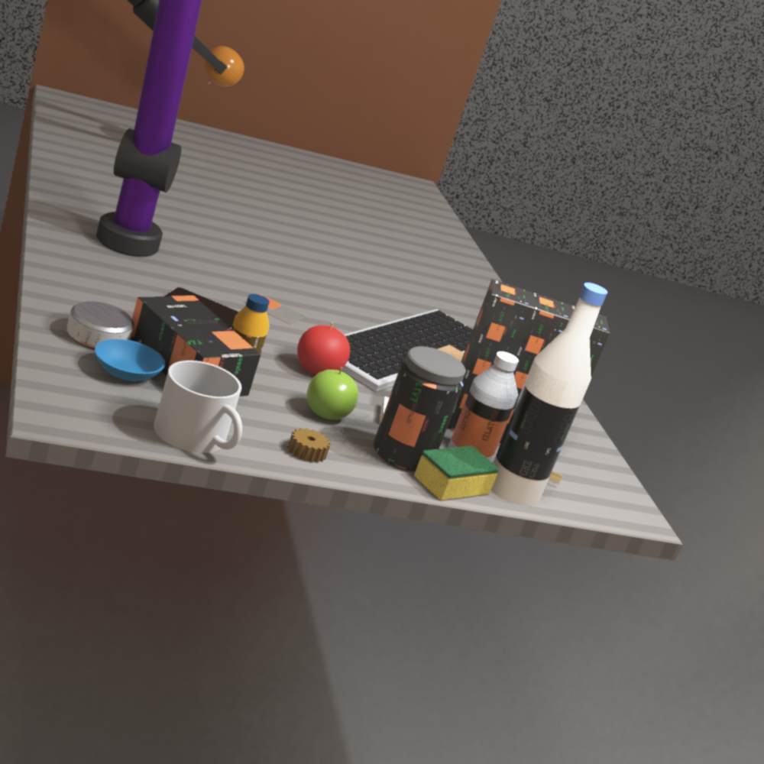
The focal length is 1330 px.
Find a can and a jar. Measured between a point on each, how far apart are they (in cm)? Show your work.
Can: pixel (98, 323), depth ≈ 174.5 cm
Jar: pixel (419, 406), depth ≈ 168.0 cm
Offset across the image ≈ 43.3 cm
Depth offset = 174.5 - 168.0 = 6.5 cm
Straight-line distance = √(offset across the image² + depth offset²) = √(43.3² + 6.5²) = 43.8 cm
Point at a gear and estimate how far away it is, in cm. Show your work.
Pixel: (309, 445)
Opposite edges: (290, 439), (327, 451)
Span in pixels = √((327 - 290)² + (451 - 439)²) = 39 px
Physical span ≈ 4.9 cm
Depth = focal length · physical span / span in pixels = 1330 · 4.9 / 39 = 167.1 cm
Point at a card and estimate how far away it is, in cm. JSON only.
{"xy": [283, 312], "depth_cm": 205.8}
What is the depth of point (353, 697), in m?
2.418
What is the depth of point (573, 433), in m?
1.995
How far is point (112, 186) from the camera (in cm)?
232.5
